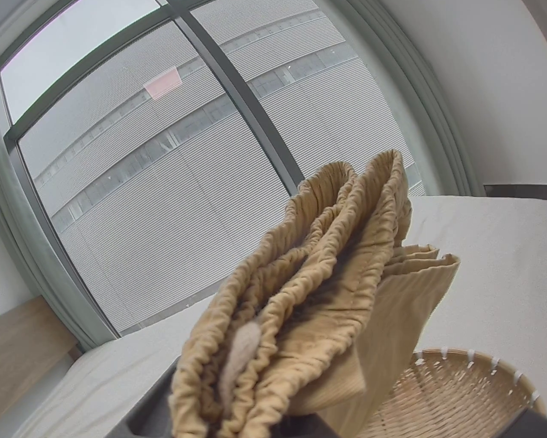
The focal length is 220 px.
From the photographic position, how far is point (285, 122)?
3.635 feet

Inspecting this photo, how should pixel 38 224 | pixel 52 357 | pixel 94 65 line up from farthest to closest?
pixel 94 65 → pixel 38 224 → pixel 52 357

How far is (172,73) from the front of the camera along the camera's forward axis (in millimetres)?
1066

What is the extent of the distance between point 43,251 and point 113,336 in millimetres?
658

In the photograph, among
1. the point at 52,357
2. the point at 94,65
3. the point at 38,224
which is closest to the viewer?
the point at 52,357

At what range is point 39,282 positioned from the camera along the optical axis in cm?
79.3

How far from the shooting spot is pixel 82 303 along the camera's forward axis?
90.2 cm

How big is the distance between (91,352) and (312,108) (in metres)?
1.877

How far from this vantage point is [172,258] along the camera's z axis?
112.0cm

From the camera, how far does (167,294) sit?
1111mm

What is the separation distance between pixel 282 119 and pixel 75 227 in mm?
1363

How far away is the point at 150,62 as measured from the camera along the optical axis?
103.8 cm

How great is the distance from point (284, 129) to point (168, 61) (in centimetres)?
80.8

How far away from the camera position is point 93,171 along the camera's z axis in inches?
39.90

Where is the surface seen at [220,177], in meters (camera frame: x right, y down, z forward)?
(-0.280, -0.228, 1.159)

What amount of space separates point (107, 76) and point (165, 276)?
1297 mm

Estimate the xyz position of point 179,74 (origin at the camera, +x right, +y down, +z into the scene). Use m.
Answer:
(-0.497, -0.853, 1.084)

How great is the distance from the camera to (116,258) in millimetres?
1059

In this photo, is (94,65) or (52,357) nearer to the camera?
(52,357)

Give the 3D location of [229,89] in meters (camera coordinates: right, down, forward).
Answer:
(-0.205, -0.682, 1.067)

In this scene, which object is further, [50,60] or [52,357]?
[50,60]

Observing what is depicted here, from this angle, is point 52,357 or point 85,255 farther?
point 85,255

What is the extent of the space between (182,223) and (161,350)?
26.31 inches
